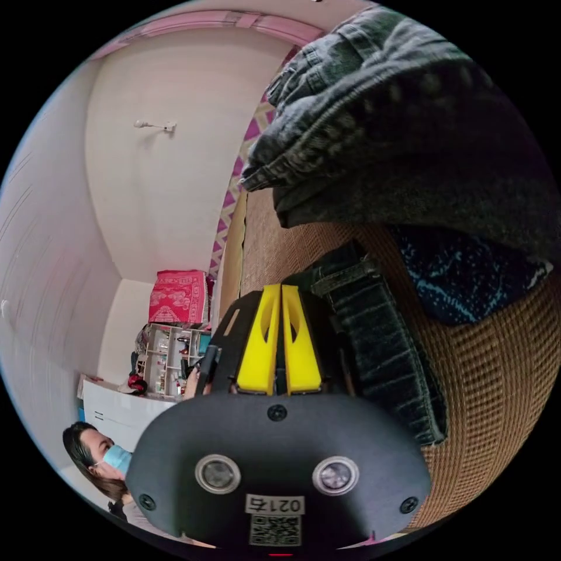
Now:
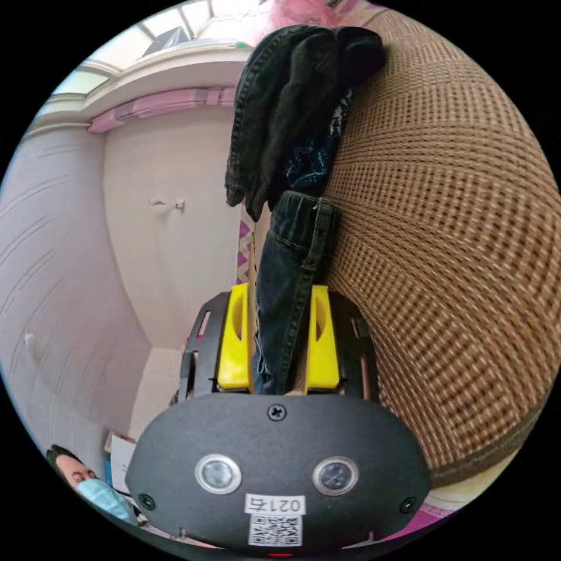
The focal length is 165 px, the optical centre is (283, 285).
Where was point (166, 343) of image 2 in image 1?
[137, 275]
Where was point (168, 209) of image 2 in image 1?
[155, 132]
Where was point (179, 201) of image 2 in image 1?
[170, 124]
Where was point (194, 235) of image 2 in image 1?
[180, 164]
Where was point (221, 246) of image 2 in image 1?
[208, 180]
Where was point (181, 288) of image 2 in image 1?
[157, 222]
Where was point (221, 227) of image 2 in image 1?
[213, 159]
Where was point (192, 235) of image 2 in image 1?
[178, 163]
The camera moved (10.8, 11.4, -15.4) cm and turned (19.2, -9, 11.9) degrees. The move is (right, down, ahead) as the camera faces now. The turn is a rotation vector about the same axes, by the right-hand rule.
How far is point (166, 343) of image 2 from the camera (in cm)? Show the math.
Match in image 1: (137, 275)
Lens distortion: too large to triangulate
Estimated depth ~ 378.0 cm
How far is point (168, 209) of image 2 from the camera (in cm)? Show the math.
Match in image 1: (155, 132)
Lens distortion: too large to triangulate
Estimated depth ~ 205.7 cm
